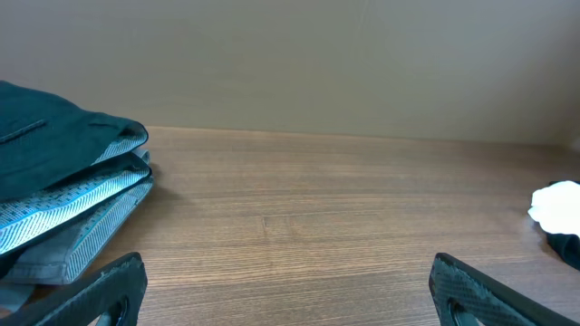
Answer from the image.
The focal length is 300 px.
[request] the depth at the point at <130, 90>?
[reply] roughly 20.9 in
[request] The point at <424, 90> from the point at <130, 90>, distance?
[reply] roughly 23.6 in
[request] The point at <249, 305> — depth?
[reply] roughly 10.7 in
[request] How far from the camera would you say the point at <205, 247> is?
[reply] roughly 12.8 in
